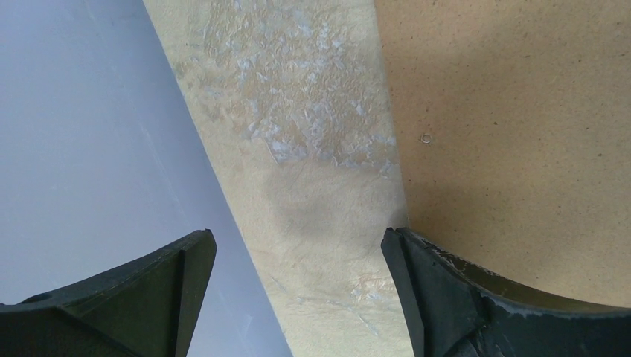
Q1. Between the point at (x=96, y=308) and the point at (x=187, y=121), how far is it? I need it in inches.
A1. 5.5

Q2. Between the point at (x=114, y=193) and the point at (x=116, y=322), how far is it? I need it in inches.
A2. 5.6

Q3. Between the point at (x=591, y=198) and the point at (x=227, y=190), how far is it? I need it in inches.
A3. 6.9

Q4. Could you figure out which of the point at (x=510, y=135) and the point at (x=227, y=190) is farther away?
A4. point at (x=227, y=190)

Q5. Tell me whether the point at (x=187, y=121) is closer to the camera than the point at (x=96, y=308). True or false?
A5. False

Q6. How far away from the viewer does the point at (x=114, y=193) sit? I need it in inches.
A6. 7.6

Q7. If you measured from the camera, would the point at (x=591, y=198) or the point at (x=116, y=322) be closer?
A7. point at (x=116, y=322)

